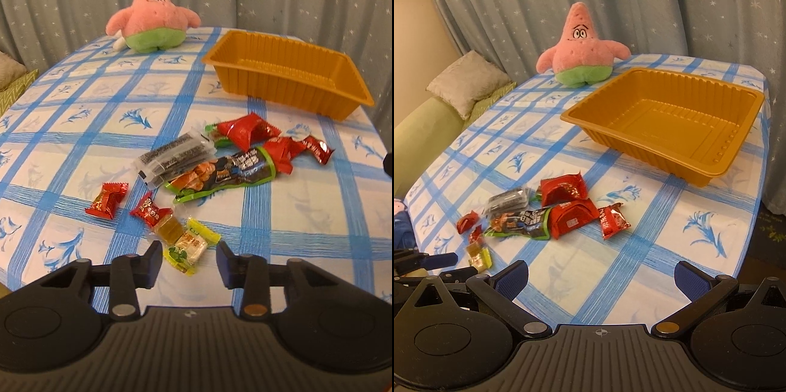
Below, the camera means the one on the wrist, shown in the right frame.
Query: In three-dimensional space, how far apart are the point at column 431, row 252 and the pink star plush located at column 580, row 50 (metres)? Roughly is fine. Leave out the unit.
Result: 0.56
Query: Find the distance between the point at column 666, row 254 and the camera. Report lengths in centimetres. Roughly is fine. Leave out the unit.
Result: 22
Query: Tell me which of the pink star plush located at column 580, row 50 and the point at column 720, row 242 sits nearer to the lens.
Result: point at column 720, row 242
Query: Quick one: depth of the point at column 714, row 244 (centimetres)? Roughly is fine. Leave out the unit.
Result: 21
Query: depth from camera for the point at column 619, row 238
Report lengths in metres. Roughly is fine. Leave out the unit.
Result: 0.25
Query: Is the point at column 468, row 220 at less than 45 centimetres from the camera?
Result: Yep.
